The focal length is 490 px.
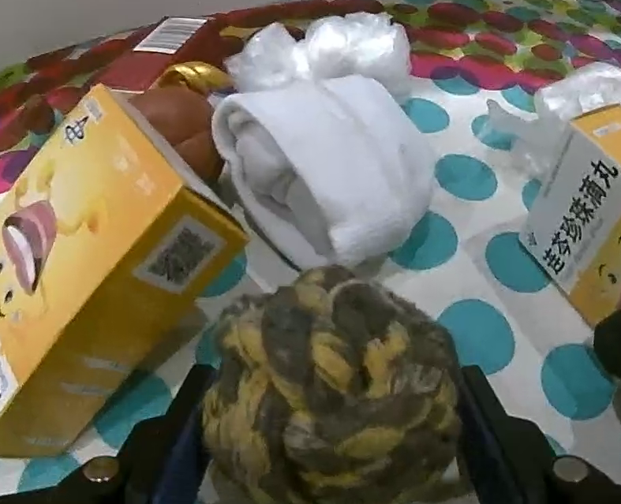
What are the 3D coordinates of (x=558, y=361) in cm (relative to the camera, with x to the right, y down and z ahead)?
(7.3, 3.3, 12.7)

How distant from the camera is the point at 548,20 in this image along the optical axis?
0.261 metres

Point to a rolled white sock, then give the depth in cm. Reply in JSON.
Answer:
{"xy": [325, 173], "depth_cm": 12.5}

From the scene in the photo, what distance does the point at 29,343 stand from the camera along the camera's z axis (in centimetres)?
9.1

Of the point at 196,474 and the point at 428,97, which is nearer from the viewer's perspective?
the point at 196,474

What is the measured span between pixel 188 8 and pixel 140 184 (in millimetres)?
224

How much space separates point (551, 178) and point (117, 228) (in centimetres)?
11.5

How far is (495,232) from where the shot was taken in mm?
157

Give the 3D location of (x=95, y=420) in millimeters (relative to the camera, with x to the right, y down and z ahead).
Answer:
(-61, 48, 122)

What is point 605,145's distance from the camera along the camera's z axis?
0.353ft

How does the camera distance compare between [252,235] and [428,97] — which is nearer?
[252,235]

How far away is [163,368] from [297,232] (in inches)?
2.23

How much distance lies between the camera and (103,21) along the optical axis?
0.257 m

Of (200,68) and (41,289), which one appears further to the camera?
(200,68)

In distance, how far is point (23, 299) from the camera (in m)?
0.095

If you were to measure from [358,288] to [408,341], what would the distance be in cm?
1.3

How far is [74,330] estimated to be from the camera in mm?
91

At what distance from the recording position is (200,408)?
0.098 m
